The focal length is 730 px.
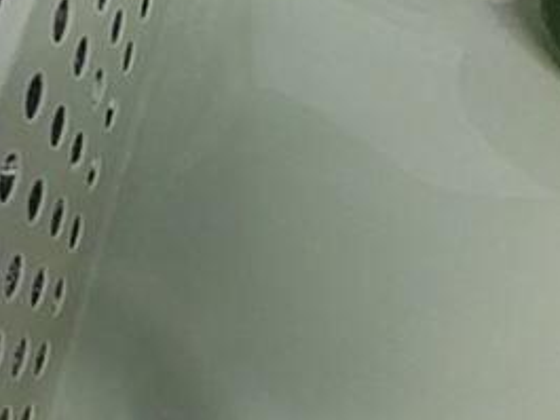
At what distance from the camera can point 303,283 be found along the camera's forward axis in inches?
7.16

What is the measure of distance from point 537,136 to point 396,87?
43mm

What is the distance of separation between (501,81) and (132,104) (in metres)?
0.103

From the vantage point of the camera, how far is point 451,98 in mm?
196

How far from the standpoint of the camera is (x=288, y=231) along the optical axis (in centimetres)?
18.5

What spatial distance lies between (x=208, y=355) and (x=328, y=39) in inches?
3.60

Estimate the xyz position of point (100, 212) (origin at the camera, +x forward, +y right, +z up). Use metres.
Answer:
(0.176, -0.044, 0.000)

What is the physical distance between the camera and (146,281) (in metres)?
0.180

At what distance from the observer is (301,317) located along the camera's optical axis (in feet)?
0.591

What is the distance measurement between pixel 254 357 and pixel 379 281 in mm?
37

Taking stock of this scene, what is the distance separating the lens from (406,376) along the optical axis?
17.9 cm

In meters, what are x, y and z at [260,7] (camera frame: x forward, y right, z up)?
(0.198, -0.005, 0.057)

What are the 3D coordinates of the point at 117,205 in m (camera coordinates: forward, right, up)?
(0.183, -0.042, 0.001)

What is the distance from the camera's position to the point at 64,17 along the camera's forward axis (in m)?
0.123

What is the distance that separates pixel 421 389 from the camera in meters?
0.179

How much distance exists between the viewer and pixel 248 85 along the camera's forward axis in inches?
7.57

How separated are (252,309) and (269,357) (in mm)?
13

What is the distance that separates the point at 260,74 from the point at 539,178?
0.268 feet
